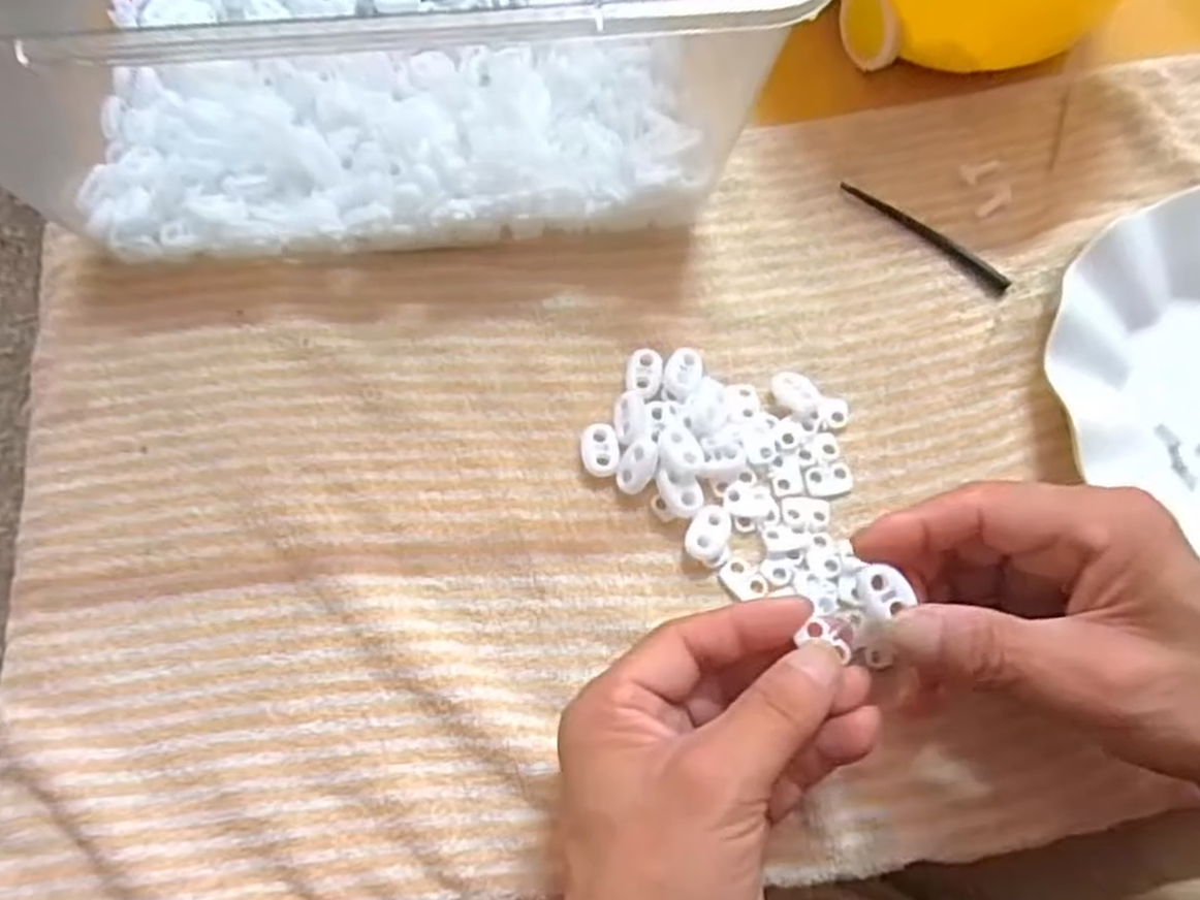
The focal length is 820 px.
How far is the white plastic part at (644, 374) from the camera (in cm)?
34.1
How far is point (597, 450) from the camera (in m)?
0.331
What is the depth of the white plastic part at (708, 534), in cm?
32.1
